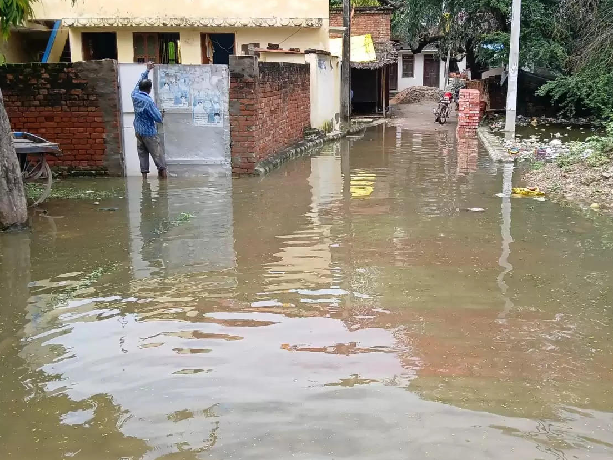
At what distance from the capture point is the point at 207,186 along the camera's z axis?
997 centimetres

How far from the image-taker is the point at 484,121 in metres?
22.7

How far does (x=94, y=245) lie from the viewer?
664cm

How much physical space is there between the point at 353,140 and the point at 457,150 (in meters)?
3.70

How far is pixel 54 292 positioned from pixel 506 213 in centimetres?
528

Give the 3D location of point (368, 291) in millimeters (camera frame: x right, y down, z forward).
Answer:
(496, 486, 5189)

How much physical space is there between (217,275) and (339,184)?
4955 mm

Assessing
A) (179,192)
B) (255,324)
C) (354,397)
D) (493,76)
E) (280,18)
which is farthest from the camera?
(493,76)

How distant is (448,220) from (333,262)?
217cm

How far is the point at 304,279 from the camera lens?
5.51 metres

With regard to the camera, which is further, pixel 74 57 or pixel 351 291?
pixel 74 57

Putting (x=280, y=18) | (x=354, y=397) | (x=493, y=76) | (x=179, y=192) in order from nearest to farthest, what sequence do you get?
(x=354, y=397) → (x=179, y=192) → (x=280, y=18) → (x=493, y=76)

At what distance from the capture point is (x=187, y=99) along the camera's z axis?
1059cm

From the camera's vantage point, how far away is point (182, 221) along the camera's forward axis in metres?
7.65

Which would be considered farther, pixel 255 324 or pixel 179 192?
pixel 179 192

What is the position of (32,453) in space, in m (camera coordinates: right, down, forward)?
(-1.28, 1.04, 3.11)

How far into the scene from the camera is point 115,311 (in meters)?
4.85

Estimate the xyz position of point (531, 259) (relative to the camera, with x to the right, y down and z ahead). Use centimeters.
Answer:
(208, 27, 602)

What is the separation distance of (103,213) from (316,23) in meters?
12.1

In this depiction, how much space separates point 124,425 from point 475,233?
465 cm

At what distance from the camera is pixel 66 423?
3.36 m

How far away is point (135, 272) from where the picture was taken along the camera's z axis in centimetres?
578

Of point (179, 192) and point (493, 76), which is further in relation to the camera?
point (493, 76)
